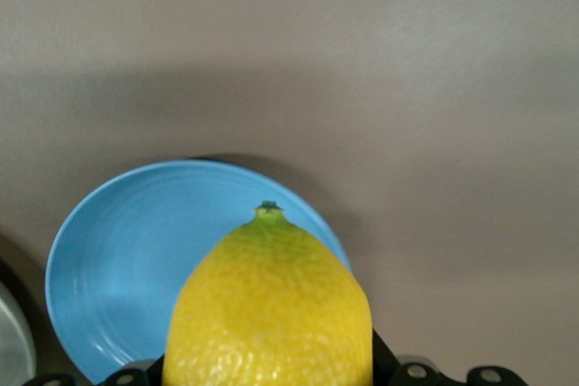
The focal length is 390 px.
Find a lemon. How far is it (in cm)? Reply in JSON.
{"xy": [269, 331], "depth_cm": 9.7}
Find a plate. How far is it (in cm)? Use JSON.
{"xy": [126, 275], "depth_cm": 26.4}
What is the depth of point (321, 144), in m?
0.250
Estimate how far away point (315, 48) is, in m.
0.234
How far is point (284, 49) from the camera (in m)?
0.234
